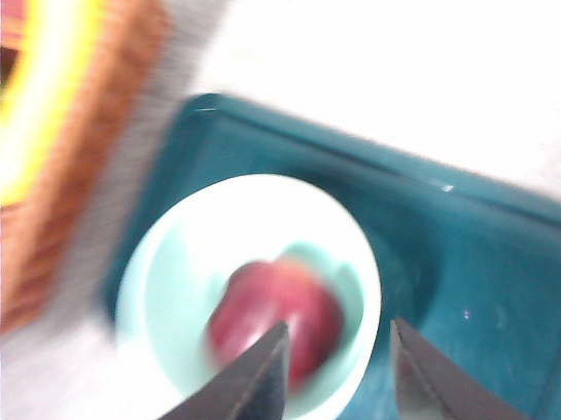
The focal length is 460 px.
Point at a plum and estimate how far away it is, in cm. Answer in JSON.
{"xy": [266, 293], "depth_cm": 21.8}
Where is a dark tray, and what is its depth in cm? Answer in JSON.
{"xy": [501, 272], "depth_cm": 24.1}
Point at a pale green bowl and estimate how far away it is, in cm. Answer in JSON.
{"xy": [245, 218], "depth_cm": 25.3}
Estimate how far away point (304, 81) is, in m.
0.29
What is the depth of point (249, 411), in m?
0.09
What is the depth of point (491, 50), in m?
0.26
